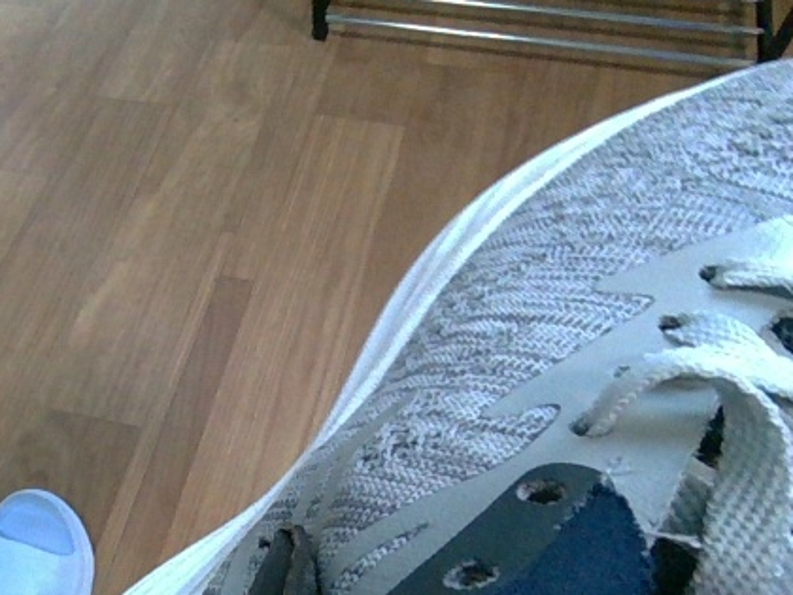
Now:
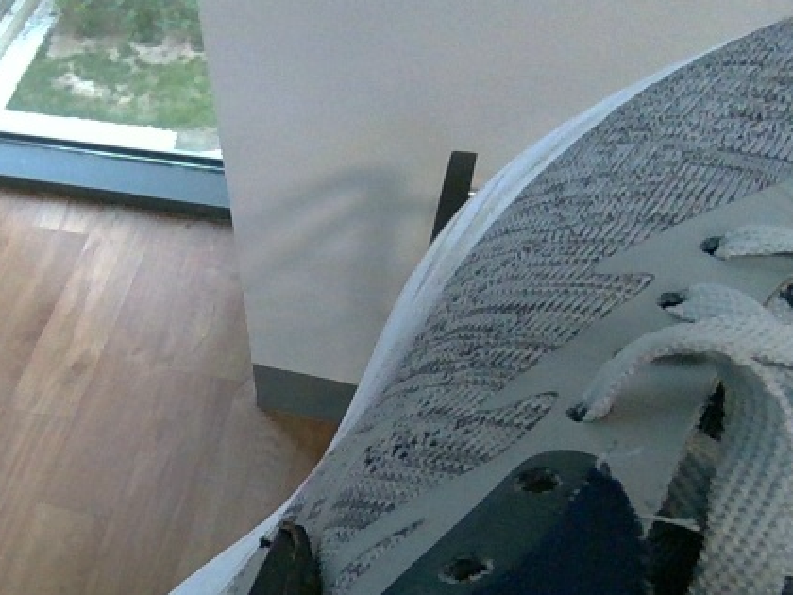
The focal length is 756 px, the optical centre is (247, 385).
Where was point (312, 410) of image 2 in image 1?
hidden
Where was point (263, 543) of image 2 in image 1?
on the gripper
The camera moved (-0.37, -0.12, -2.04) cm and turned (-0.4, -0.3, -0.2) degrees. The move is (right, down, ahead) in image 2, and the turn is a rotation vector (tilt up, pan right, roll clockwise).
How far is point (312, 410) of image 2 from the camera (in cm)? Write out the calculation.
Same point in image 1: hidden, so can't triangulate
Estimated depth ≈ 101.2 cm
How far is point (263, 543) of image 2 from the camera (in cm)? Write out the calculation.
Same point in image 1: it moves with the camera, so can't triangulate
Estimated depth ≈ 10.3 cm
